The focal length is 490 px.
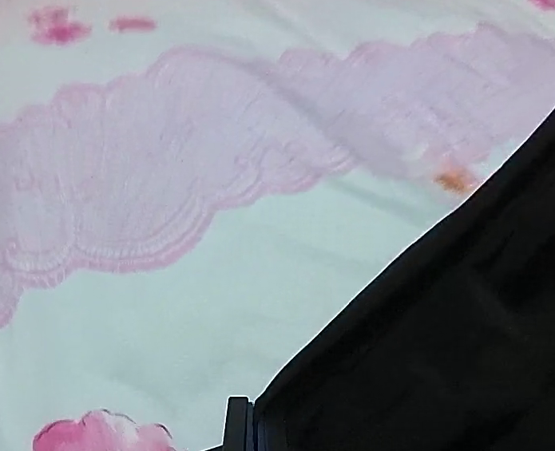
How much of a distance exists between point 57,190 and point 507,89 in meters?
0.327

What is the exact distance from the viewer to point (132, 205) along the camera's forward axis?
217mm

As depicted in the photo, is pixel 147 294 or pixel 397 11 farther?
pixel 397 11

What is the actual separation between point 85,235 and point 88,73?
122 millimetres

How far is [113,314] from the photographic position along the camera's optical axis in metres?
0.185

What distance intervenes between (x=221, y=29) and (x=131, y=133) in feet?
0.440

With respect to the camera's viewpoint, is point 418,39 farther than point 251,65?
Yes

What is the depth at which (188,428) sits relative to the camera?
0.160 m

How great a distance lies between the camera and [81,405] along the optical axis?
0.161m

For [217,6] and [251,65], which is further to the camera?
[217,6]

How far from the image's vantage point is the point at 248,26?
34.4cm

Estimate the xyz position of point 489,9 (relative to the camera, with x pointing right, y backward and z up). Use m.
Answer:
(0.228, -0.460, 0.239)

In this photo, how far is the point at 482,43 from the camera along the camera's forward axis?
389 mm

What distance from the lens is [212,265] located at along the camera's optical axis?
0.656 ft

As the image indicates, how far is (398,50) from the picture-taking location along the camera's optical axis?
361 millimetres

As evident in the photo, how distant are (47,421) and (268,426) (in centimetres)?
10.3

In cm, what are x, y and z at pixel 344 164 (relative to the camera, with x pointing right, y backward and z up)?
(3.4, -25.0, 3.2)
